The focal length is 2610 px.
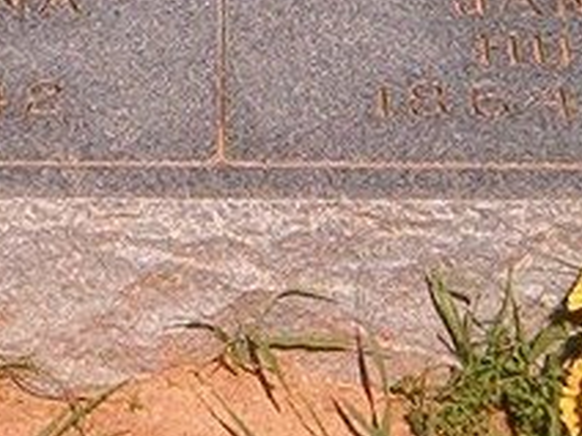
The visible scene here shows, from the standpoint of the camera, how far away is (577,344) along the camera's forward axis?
11.4 feet

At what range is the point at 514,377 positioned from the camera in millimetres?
3490

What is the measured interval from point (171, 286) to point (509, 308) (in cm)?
45

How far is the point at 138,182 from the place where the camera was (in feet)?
11.0

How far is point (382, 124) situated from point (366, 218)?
0.16 metres

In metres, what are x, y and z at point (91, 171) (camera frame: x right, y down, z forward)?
(-0.26, -0.06, 3.35)

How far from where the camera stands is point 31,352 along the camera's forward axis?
352cm

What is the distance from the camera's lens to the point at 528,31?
11.8 feet

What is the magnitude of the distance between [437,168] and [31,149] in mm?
528

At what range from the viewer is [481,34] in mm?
3602

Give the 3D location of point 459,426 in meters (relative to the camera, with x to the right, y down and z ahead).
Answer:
(0.23, 0.28, 3.50)

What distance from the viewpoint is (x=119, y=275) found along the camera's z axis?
3.40 m

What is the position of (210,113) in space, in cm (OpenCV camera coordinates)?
(-11, -14, 345)

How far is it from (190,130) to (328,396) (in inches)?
17.1

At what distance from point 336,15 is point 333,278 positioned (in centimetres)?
42

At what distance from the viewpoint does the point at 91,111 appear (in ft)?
11.3

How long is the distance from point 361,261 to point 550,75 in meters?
0.39

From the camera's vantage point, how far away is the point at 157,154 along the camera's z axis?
3386mm
